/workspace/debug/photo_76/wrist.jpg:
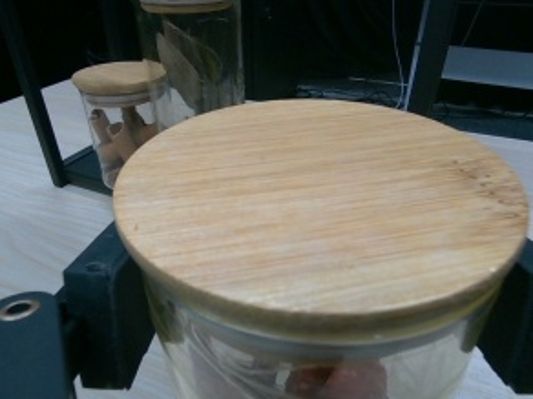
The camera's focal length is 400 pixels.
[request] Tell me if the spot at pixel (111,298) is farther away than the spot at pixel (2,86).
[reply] no
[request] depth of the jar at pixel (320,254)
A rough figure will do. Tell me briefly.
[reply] 58 millimetres, roughly.
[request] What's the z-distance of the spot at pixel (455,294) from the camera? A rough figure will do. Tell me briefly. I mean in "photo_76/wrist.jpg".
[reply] Close to 52 millimetres.
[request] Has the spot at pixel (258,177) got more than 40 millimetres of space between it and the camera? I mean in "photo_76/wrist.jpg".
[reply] yes
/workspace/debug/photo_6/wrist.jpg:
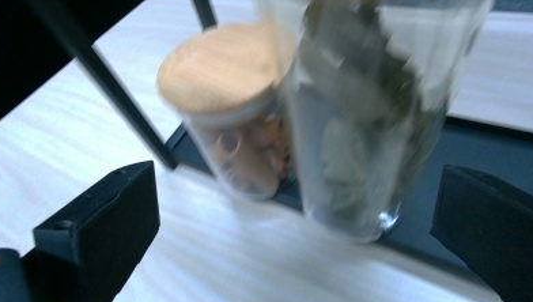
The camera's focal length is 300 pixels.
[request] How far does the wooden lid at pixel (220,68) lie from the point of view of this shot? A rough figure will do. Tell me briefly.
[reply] Somewhere near 139 millimetres.
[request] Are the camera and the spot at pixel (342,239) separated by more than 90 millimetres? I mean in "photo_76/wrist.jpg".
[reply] no
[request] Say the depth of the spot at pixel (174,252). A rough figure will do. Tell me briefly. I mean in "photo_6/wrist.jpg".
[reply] Around 205 millimetres.
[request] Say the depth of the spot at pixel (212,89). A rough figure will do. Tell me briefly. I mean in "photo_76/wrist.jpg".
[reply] That's 252 millimetres.
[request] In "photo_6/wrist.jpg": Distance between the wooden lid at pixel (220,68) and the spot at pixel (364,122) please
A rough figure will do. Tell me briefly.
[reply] Around 74 millimetres.
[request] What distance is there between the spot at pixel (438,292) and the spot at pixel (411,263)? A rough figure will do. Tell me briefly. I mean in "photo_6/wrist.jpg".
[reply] Roughly 19 millimetres.
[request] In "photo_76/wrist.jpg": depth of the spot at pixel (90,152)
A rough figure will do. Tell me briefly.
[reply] Roughly 380 millimetres from the viewpoint.
